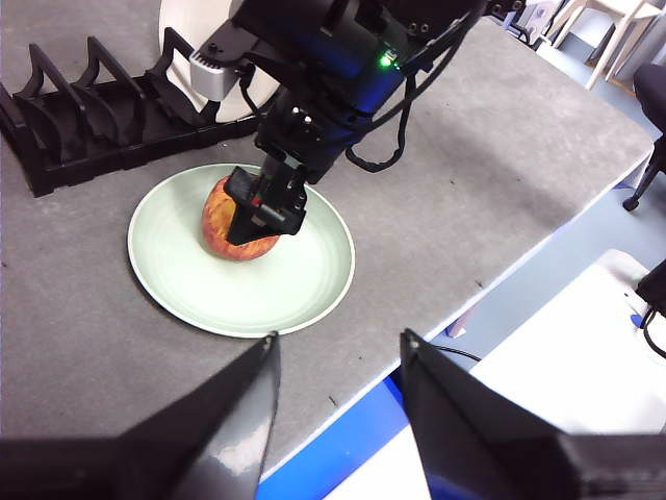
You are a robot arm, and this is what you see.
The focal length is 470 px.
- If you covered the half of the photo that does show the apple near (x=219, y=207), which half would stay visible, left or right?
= right
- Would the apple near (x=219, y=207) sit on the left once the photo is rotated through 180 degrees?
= no
